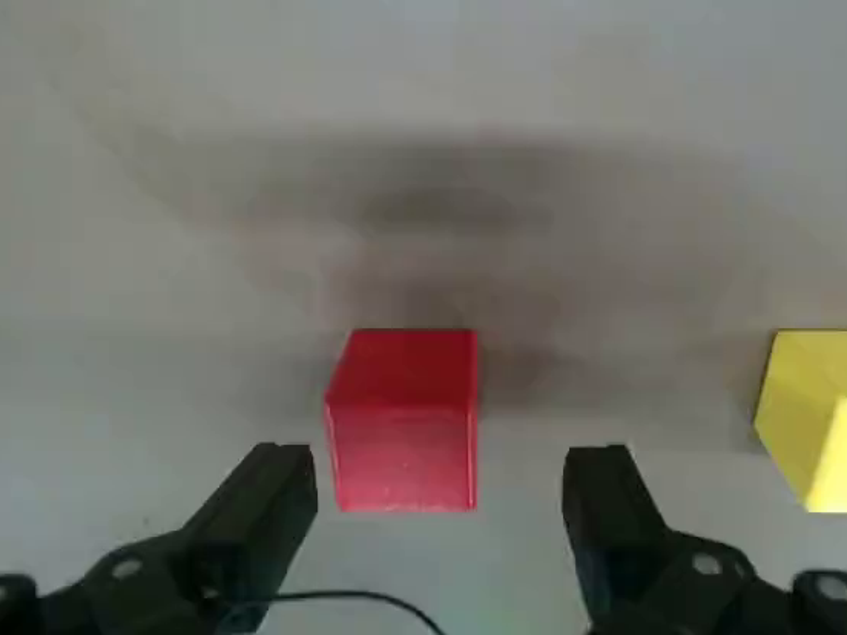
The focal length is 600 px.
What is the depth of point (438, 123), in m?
0.204
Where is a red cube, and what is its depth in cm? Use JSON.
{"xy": [404, 417], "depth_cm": 18.3}
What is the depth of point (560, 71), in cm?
19.8
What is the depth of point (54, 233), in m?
0.217
